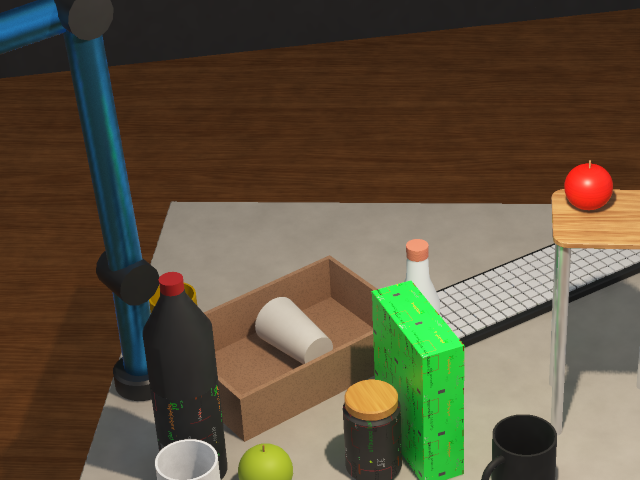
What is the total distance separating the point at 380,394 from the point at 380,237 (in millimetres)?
571

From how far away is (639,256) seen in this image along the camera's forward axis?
2337mm

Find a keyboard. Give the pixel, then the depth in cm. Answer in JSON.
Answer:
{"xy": [527, 289], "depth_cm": 227.5}

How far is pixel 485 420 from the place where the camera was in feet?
6.724

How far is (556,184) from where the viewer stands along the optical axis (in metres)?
3.710

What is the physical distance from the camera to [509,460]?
6.173ft

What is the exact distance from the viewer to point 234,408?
6.635 feet

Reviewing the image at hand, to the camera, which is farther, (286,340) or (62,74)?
(62,74)

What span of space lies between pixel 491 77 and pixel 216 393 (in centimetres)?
247.3

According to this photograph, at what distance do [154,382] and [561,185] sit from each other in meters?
2.024

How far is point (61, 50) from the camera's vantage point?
14.239 ft

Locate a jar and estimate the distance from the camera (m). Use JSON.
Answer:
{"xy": [372, 430], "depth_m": 1.897}

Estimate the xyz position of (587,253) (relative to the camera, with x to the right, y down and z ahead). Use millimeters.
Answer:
(422, 21, 2348)

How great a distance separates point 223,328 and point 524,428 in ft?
1.619

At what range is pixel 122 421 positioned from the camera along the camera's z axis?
6.844ft

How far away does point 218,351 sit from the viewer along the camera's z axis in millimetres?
2205

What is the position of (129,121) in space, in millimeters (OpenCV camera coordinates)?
(-525, -327, 4097)

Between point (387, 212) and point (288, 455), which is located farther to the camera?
point (387, 212)
